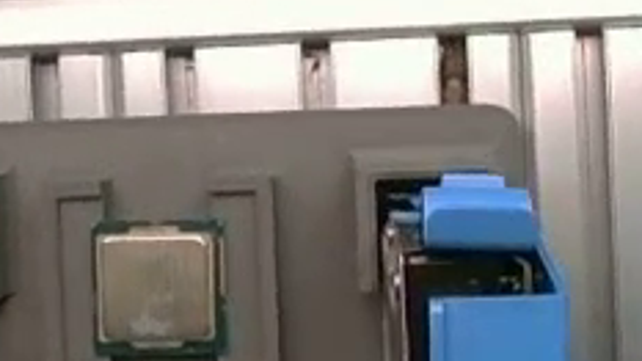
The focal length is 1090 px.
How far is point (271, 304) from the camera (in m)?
0.303
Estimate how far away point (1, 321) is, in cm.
31.3
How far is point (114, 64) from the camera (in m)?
0.320
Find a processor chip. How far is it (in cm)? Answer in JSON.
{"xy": [158, 271], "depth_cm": 30.0}
